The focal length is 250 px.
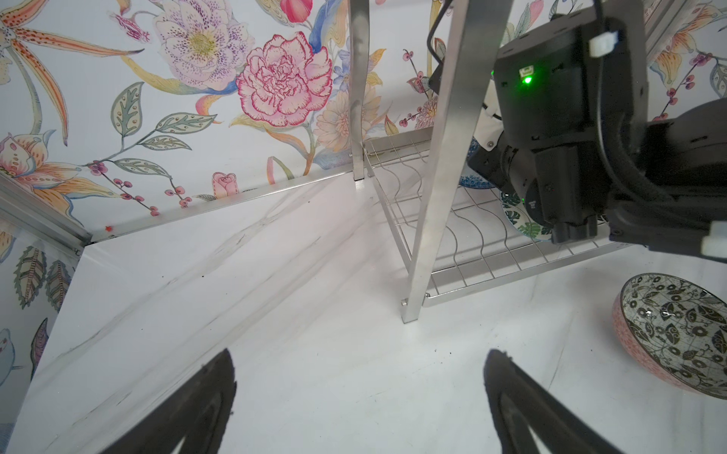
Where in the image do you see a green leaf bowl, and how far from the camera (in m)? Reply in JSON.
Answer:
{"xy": [519, 220], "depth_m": 0.382}

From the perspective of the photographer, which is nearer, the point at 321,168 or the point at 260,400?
the point at 260,400

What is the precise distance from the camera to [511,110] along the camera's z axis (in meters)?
0.171

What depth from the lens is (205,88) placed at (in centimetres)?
38.7

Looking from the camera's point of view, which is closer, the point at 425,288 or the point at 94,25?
the point at 425,288

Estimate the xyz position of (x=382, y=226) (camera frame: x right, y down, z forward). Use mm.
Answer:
(37, 9, 434)

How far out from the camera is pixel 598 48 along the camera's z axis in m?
0.130

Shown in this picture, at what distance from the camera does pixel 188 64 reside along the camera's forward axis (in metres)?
0.361

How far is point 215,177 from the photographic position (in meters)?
0.489

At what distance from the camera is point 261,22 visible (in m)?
0.354

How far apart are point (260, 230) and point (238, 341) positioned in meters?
0.170

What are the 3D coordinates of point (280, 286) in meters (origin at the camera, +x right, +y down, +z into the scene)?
(-0.119, 0.091, 0.382)

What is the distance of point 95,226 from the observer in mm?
481

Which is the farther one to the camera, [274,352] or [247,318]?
[247,318]

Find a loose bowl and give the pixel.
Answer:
(677, 330)

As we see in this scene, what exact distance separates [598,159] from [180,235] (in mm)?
550

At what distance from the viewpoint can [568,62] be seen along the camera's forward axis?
0.457ft

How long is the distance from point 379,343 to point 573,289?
0.275m

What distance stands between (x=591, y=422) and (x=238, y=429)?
0.382 metres
